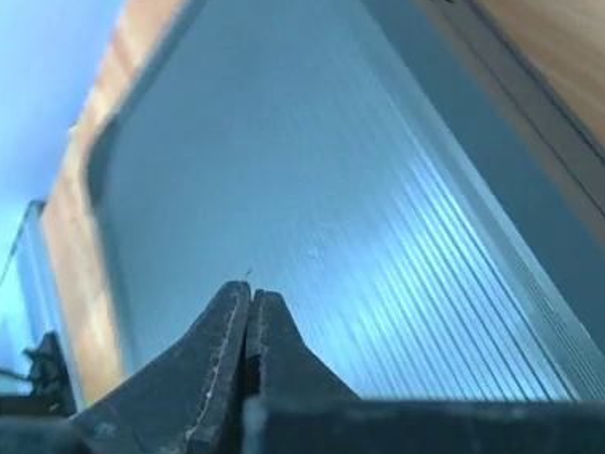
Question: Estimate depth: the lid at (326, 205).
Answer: about 23.7 centimeters

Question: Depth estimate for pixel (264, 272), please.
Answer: about 25.8 centimeters

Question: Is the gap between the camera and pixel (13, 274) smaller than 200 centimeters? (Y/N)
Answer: Y

